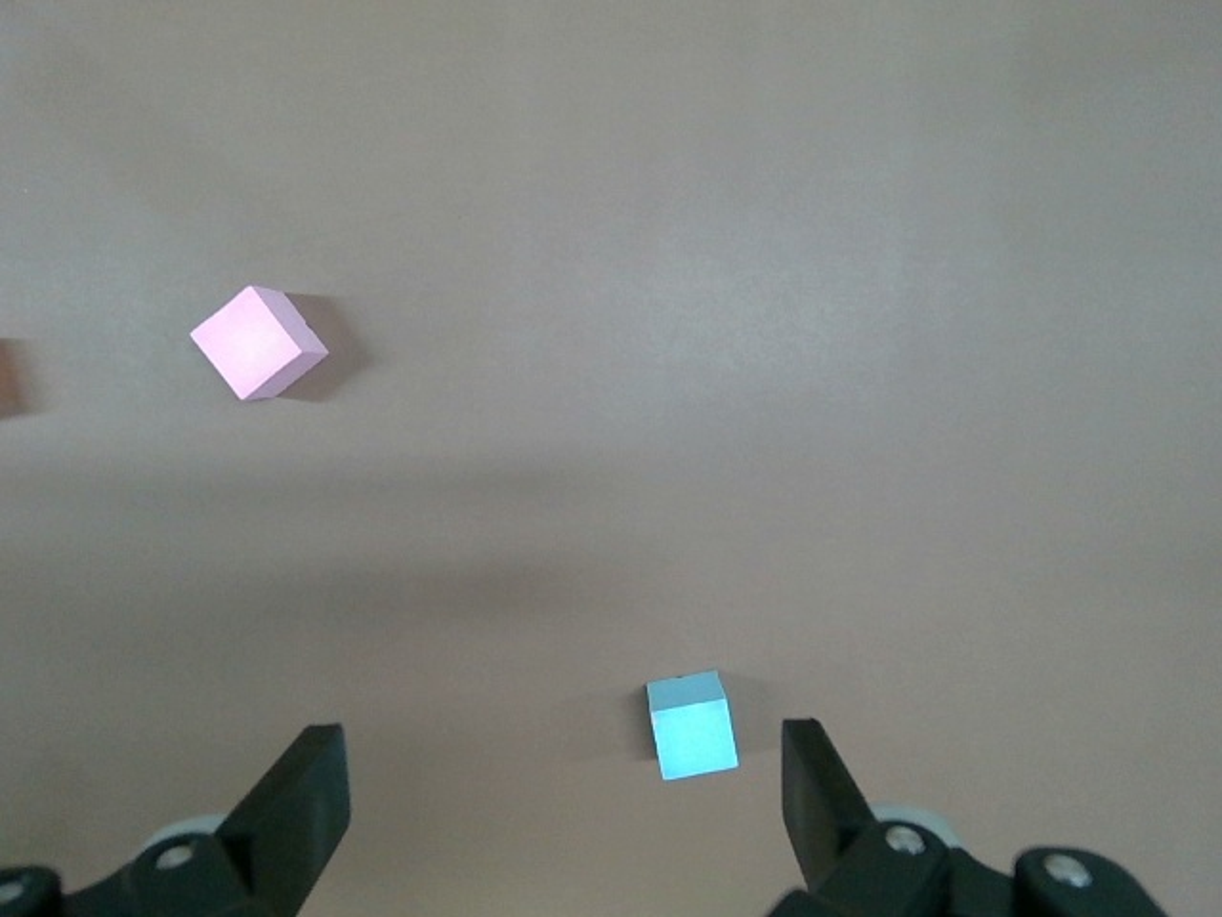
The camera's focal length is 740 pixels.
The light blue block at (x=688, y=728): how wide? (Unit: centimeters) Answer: about 6.4 cm
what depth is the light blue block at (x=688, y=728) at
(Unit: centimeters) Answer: about 58.0 cm
